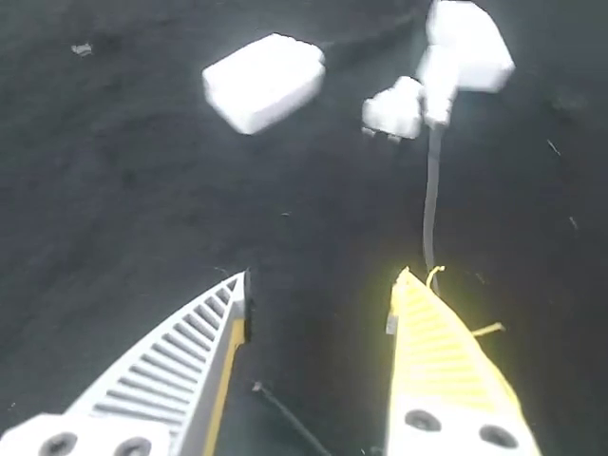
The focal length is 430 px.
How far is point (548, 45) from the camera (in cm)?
28.5
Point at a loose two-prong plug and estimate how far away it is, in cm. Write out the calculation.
Location: (395, 107)
Edges: (363, 105), (421, 110)
Size in pixels = √((421 - 363)² + (110 - 105)²) = 58 px
True size ≈ 3.0 cm
Distance from the camera = focal length × true size / size in pixels = 430 × 3.0 / 58 = 22.2 cm
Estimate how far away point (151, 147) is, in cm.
19.8
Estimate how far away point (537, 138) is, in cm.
24.6
